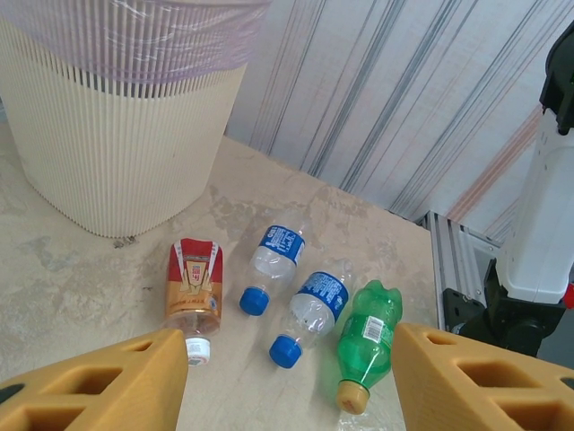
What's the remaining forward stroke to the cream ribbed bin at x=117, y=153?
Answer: 25.1 centimeters ahead.
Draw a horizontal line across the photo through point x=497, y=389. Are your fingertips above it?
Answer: Yes.
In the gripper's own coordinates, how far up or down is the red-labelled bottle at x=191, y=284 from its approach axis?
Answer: Shift 14.6 centimeters down.
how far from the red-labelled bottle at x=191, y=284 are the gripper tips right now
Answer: I estimate 27.6 centimeters.
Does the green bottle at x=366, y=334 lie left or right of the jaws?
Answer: Right!
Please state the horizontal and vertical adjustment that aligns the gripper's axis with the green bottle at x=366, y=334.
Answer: You'd move 8.7 centimeters right and 21.1 centimeters down.
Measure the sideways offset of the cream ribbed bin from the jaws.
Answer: I'd say 16.0 centimeters left.
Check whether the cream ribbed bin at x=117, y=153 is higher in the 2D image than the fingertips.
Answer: Yes.
